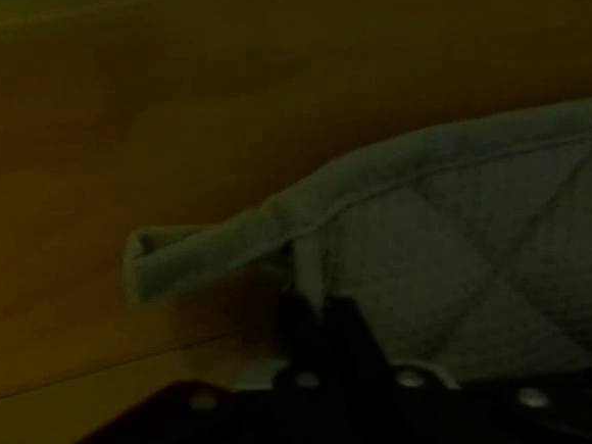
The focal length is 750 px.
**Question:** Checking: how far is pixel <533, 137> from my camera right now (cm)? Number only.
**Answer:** 19.5

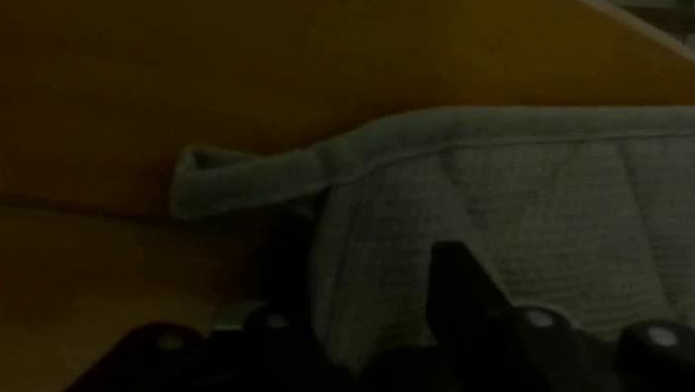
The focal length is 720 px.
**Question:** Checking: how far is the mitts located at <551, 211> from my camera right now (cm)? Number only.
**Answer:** 20.9

